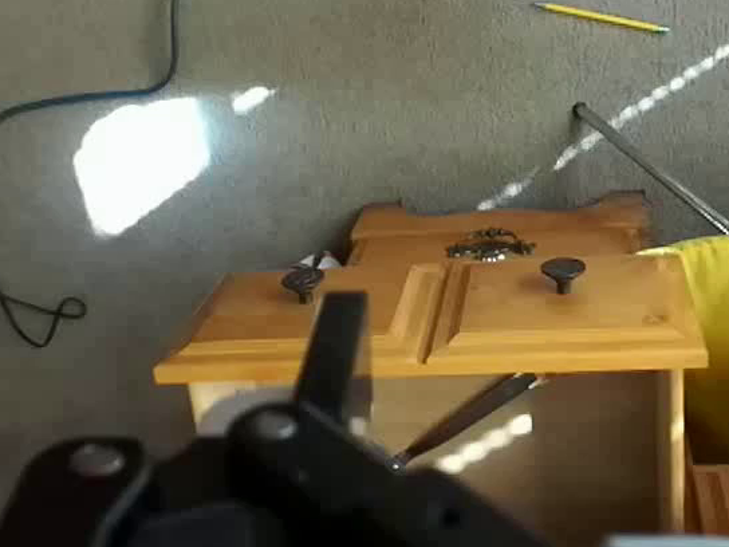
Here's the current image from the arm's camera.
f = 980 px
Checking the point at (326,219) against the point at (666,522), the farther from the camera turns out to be the point at (326,219).
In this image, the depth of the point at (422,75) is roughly 4.2 ft.
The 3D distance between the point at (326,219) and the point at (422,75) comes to 0.8 ft.
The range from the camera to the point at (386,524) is 0.3 ft.
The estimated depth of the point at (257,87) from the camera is 4.3 ft.
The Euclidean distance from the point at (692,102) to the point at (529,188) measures 0.8 ft.
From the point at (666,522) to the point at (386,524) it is 2.4 ft.
